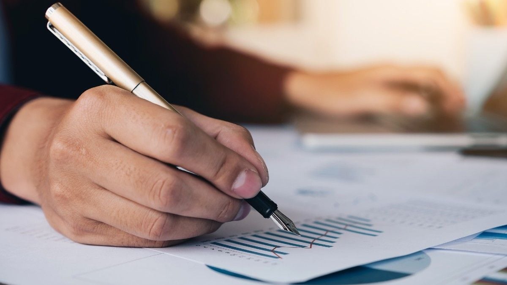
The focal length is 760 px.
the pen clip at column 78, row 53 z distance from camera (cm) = 33
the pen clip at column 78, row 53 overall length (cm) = 4
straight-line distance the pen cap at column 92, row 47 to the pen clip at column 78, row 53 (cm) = 1
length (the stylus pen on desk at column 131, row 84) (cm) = 14
